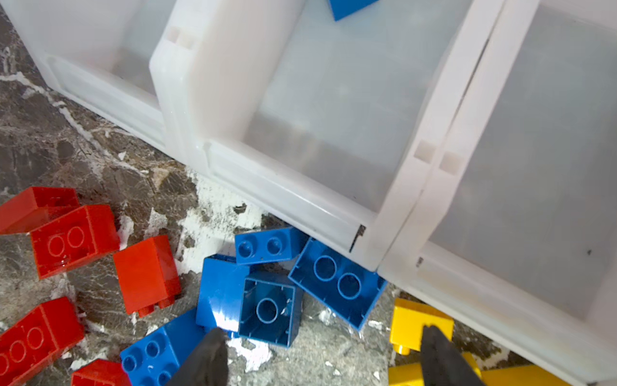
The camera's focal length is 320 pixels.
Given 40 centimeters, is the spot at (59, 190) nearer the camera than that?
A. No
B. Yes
B
